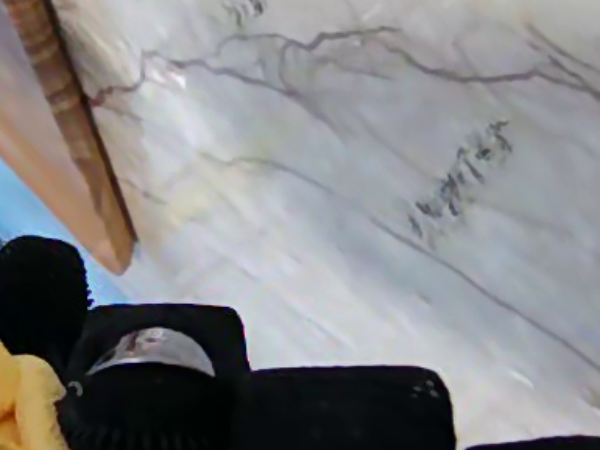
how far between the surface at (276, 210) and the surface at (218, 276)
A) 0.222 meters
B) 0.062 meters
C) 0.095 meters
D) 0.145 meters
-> C
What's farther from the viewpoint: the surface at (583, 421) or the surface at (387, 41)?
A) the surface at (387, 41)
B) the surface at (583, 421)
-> B
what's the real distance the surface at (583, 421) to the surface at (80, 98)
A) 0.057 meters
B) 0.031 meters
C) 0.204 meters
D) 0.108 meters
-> C
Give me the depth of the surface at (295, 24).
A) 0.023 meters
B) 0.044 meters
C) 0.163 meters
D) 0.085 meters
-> C
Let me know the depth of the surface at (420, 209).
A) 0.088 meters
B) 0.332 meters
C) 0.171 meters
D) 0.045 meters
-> C
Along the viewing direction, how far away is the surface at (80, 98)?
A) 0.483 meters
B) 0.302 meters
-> B
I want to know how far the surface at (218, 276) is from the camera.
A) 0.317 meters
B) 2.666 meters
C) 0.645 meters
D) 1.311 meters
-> A
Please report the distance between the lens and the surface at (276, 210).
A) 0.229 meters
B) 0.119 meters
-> A
